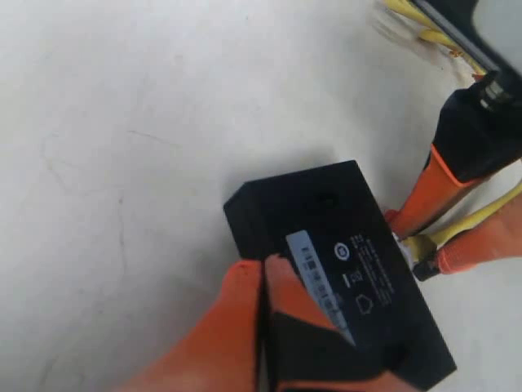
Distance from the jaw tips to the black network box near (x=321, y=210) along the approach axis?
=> 2.7 centimetres
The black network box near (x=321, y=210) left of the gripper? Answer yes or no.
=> No
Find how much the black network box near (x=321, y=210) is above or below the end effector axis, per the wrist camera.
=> Up 1.2 centimetres
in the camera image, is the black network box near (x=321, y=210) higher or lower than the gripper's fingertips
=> Higher
